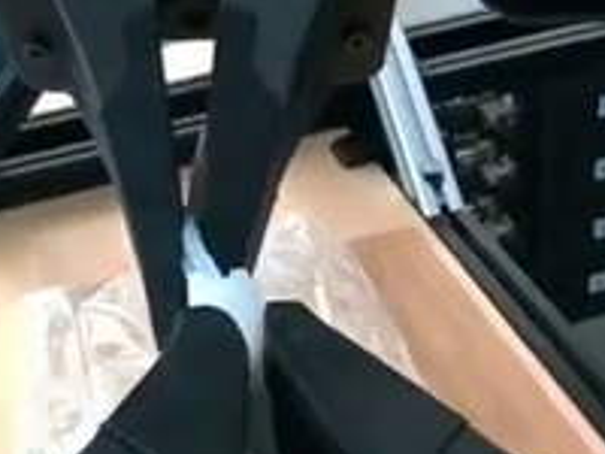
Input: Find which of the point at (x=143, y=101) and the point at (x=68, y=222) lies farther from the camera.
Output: The point at (x=68, y=222)
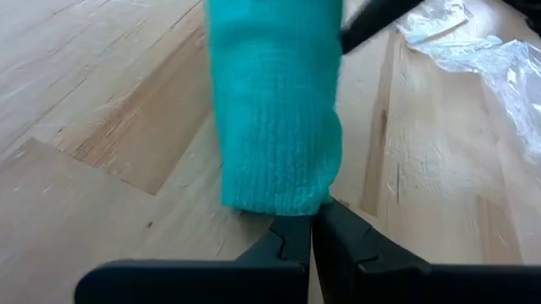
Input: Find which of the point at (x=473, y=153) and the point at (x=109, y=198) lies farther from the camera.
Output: The point at (x=473, y=153)
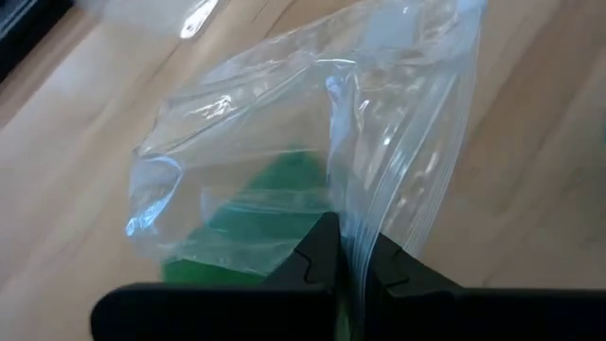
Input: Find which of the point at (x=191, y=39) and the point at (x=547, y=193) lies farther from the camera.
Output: The point at (x=191, y=39)
